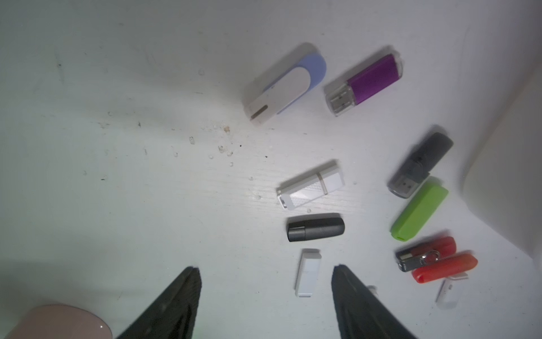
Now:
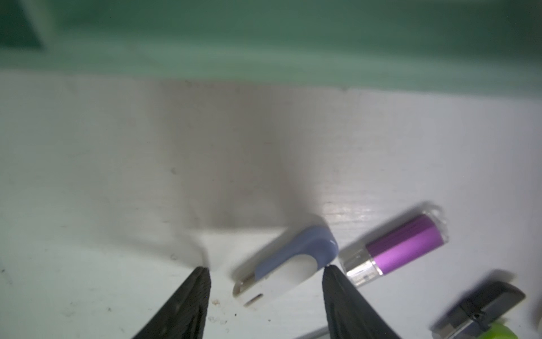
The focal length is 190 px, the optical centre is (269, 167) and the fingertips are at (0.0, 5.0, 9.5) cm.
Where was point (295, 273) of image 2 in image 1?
[294, 86]
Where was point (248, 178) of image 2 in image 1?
out of view
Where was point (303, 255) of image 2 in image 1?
[301, 68]
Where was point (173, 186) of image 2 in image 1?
out of view
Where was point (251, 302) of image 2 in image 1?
[257, 114]
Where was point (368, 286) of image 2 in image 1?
[343, 116]
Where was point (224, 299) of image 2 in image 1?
[234, 125]
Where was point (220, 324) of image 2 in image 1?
[227, 156]
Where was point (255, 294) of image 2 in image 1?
[262, 105]
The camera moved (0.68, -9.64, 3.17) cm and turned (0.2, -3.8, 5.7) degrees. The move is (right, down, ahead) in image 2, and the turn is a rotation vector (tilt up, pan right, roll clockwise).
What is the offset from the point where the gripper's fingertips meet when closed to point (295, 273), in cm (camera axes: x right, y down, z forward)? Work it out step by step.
Match in image 1: (294, 86)
Lens distortion: small
Without the rotation = (294, 86) rotated by (-0.2, 3.8, -5.7) degrees = (299, 83)
Disparity in y = 83 - 273 = -190 px
Pixels from centre = 83 - 167 = -84 px
Depth = (focal length * move down - pixels from centre * move ahead) / disparity = (190 * (-9.64) - (-84) * 3.17) / (-190) = (-1831.6 - (-266.28)) / (-190) = -1565.32 / (-190) = 8.2 cm
Right of the camera ≈ 1.1 cm
Down from the camera ≈ 4.3 cm
Offset = (right, down, depth) - fingertips = (1.1, 4.3, 8.2) - (0.0, 5.0, 9.5) = (1.1, -0.7, -1.3) cm
Between the fingers? maybe
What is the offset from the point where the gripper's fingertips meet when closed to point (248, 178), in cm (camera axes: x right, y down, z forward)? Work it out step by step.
Match in image 1: out of view, so can't triangulate
Depth by eye ≈ 8.0 cm
Right of the camera = (x - centre x) * depth / focal length = (248 - 269) * 8.0 / 190 = -0.9 cm
Down from the camera = (y - centre y) * depth / focal length = (178 - 167) * 8.0 / 190 = 0.5 cm
Offset = (right, down, depth) - fingertips = (-0.9, 0.5, 8.0) - (0.0, 5.0, 9.5) = (-0.9, -4.5, -1.5) cm
Between the fingers? no
